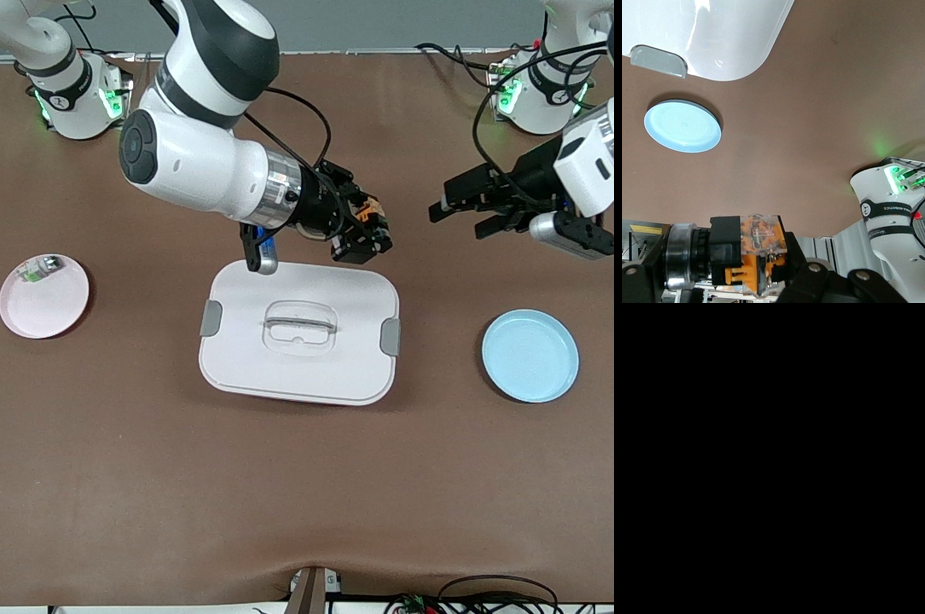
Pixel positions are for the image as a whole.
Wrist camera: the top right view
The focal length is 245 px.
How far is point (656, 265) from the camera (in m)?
0.122
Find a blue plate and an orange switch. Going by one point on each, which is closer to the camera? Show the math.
Blue plate: pixel (683, 126), depth ≈ 61.9 cm
Orange switch: pixel (751, 253), depth ≈ 12.0 cm
Comparison: 12.0 < 61.9
Closer to the camera: orange switch
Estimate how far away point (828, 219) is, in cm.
110.9
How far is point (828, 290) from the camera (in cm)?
10.1
